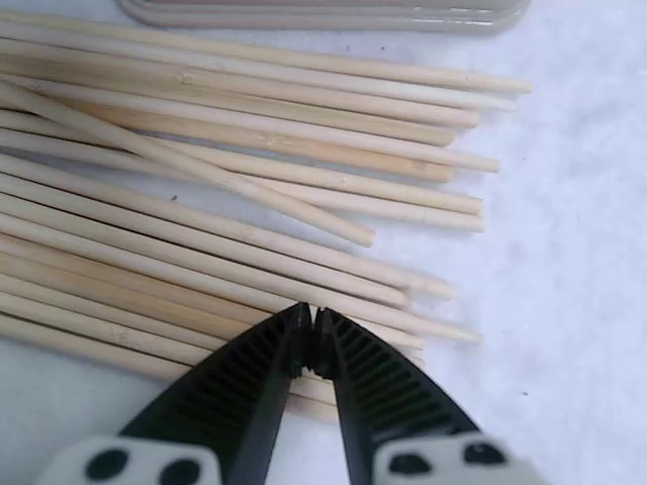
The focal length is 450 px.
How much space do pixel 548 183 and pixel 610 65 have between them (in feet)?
0.179

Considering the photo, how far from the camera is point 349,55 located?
0.546 ft

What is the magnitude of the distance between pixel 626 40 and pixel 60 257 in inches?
8.82

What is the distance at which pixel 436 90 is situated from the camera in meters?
0.165

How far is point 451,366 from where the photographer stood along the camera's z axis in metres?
0.159

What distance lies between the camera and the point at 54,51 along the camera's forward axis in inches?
6.20

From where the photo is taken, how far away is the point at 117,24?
0.538ft

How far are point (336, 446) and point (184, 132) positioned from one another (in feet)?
0.390

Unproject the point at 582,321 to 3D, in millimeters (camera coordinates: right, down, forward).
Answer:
(90, 29, 166)

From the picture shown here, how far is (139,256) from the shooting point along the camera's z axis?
0.153m

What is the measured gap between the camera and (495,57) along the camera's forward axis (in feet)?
0.570

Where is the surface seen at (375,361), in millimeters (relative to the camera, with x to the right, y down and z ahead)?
(10, 28, 108)

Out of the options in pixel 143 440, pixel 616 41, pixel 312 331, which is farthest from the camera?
pixel 616 41

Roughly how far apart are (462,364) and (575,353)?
0.042 m

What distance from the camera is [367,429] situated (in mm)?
86

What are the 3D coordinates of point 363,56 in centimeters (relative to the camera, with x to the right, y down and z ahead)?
(1.1, -6.8, 16.6)

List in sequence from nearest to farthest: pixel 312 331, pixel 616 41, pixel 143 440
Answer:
1. pixel 143 440
2. pixel 312 331
3. pixel 616 41

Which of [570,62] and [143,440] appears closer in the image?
[143,440]

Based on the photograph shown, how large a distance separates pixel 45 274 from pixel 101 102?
6.1cm

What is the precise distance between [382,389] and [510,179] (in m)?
0.105

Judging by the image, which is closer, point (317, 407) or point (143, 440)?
point (143, 440)

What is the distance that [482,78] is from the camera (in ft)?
0.546
